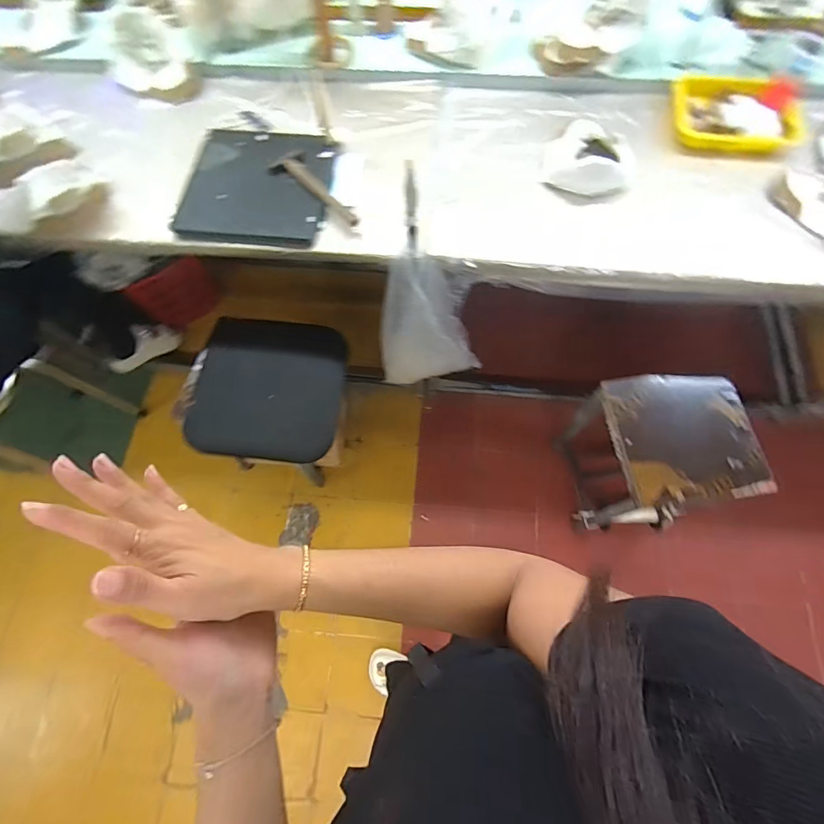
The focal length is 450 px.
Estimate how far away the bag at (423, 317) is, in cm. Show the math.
Edges: (408, 251), (408, 384)
True size ≈ 31.7 cm
Size in the image = 384 − 251 = 133 px
Depth = focal length × true size / size in the image = 450 × 31.7 / 133 = 107.3 cm
